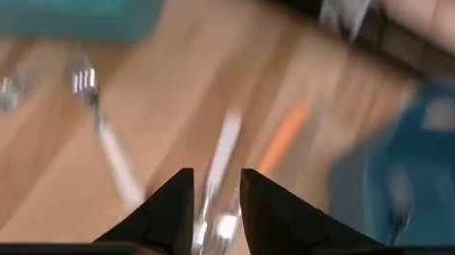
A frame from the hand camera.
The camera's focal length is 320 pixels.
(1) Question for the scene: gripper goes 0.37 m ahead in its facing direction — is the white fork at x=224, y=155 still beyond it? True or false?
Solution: false
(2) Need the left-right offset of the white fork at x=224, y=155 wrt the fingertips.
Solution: It's 0.026 m to the right.
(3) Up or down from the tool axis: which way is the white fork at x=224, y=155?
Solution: Move down.
